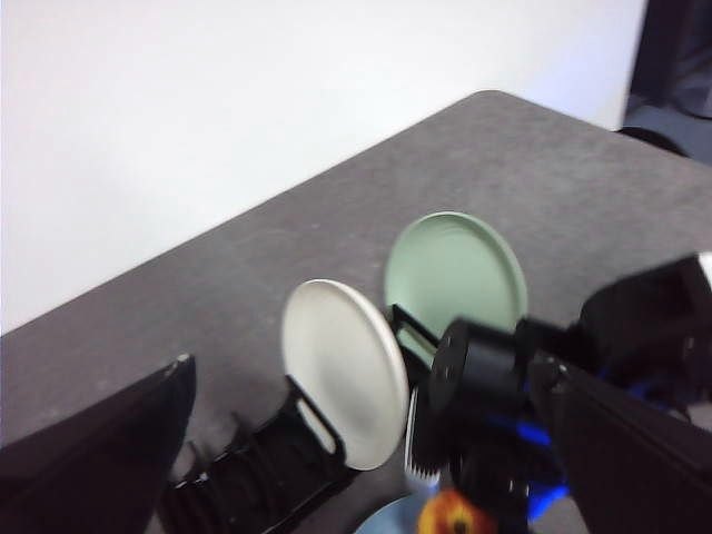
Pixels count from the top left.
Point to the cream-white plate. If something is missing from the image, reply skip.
column 344, row 374
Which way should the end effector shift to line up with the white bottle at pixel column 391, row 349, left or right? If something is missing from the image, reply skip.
skip
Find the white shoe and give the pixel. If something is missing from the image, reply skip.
skip
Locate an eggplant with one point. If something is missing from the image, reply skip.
skip
